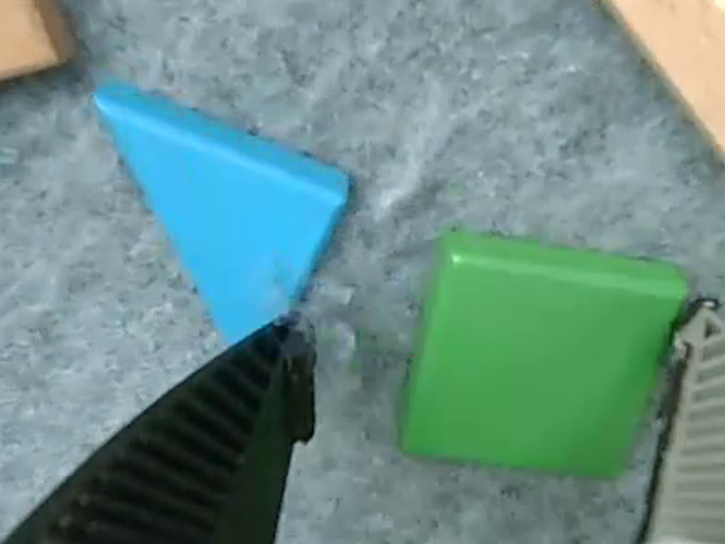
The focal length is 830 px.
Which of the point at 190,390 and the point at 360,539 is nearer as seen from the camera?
the point at 190,390

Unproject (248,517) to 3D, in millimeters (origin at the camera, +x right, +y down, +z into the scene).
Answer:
(-13, 29, 101)

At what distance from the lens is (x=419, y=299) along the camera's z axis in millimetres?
127

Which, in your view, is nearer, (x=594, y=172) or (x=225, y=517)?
(x=225, y=517)

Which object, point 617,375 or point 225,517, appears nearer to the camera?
point 225,517

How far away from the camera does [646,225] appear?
12.1 centimetres

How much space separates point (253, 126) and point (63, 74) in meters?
0.026

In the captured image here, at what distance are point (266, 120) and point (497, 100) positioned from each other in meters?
0.032

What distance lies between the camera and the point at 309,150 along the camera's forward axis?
0.377 feet

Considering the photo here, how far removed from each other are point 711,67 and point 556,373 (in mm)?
48

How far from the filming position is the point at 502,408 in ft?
0.413

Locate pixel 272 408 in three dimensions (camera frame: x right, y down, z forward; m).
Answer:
(-0.012, 0.018, 0.112)

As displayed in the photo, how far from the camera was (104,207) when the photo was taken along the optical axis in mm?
119

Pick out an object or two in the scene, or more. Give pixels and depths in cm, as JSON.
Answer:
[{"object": "light blue triangle", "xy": [225, 201], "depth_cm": 10.9}, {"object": "green square", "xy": [539, 353], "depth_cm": 12.1}]

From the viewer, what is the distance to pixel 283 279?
11.5 centimetres

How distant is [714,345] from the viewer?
0.358 ft

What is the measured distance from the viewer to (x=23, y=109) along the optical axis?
0.369 feet
